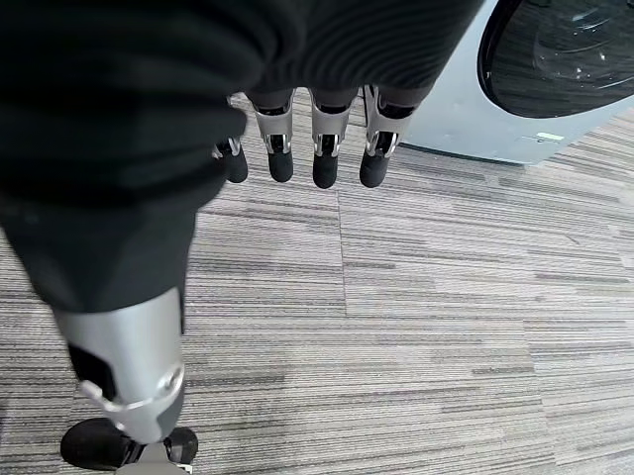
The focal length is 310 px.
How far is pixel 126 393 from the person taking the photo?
77 mm

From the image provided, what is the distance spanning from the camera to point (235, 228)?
636 millimetres

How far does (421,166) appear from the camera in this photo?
842 mm

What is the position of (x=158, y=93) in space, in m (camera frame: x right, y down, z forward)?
(-0.025, -0.028, 0.054)

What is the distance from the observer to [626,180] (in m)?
1.12

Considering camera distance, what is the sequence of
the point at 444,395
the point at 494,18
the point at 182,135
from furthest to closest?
1. the point at 444,395
2. the point at 494,18
3. the point at 182,135

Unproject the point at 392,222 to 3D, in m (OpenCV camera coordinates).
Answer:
(0.224, -0.075, 0.754)

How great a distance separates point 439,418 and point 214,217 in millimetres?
608

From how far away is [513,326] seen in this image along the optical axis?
2.470 feet

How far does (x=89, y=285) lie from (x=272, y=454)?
0.56 meters

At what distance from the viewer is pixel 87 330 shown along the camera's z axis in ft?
0.25

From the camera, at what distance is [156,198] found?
6.3 centimetres

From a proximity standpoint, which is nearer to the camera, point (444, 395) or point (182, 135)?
point (182, 135)

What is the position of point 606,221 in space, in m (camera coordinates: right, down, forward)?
(0.999, -0.105, 1.002)

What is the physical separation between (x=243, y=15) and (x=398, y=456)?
27.54 inches

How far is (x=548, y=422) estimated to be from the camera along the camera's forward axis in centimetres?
69.2

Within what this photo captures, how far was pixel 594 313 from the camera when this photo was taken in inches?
33.36

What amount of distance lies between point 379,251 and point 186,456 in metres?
0.53

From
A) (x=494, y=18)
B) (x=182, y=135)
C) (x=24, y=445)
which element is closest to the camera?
(x=182, y=135)

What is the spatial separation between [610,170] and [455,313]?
0.97 metres

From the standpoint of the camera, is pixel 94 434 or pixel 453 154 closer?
pixel 94 434

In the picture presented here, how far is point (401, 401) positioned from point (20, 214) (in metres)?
0.68

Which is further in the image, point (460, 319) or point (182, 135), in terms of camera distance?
point (460, 319)
